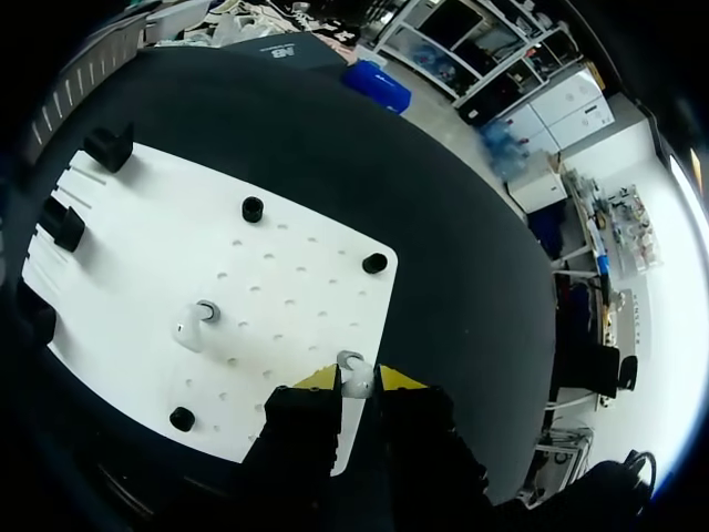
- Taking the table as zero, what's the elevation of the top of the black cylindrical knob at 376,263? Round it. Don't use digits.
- two centimetres
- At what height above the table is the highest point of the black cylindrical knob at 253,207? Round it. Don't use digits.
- two centimetres
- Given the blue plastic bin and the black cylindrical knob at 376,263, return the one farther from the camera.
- the blue plastic bin
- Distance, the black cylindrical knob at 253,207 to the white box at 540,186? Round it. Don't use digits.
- two hundred sixty-one centimetres
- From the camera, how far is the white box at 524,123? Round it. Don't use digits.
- one hundred seventy-seven centimetres
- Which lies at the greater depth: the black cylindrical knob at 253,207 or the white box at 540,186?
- the white box
